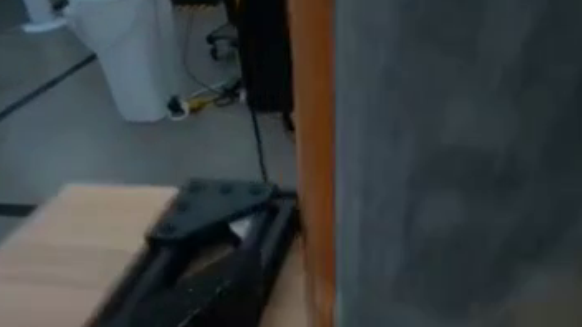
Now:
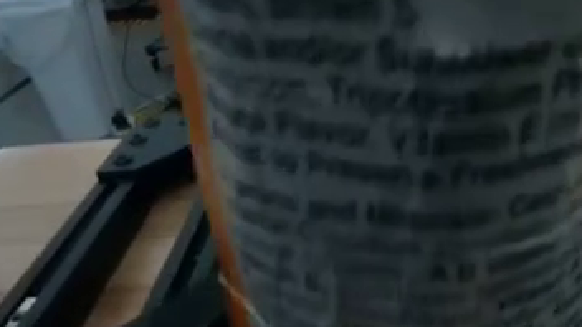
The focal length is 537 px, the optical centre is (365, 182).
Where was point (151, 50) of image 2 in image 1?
[211, 38]
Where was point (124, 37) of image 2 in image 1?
[188, 22]
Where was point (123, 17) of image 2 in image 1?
[188, 1]
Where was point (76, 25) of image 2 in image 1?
[143, 14]
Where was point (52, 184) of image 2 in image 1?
[110, 229]
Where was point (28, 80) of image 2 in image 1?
[95, 57]
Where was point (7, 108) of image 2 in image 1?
[73, 82]
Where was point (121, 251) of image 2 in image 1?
hidden
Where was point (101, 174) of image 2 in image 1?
[149, 238]
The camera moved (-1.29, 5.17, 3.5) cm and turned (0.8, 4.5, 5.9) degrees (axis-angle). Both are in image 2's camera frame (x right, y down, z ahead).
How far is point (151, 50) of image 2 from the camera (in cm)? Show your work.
In image 1: (211, 38)
Lens distortion: small
Corrected for the turn = (211, 38) rotated by (-0.8, -4.5, -5.9) degrees = (151, 61)
Disparity in y = 61 - 50 = 11 px
Pixels from centre = 61 - 182 = -121 px
Depth = (focal length × move down - pixels from centre × move ahead) / disparity = (537 × 5.17 - (-121) × 3.5) / 11 = (2776.29 - (-423.5)) / 11 = 3199.79 / 11 = 290.9 cm
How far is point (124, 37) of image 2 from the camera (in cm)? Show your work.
In image 1: (188, 22)
Lens distortion: small
Corrected for the turn = (188, 22) rotated by (-0.8, -4.5, -5.9) degrees = (125, 47)
Disparity in y = 47 - 37 = 10 px
Pixels from centre = 47 - 182 = -135 px
Depth = (focal length × move down - pixels from centre × move ahead) / disparity = (537 × 5.17 - (-135) × 3.5) / 10 = (2776.29 - (-472.5)) / 10 = 3248.79 / 10 = 324.9 cm
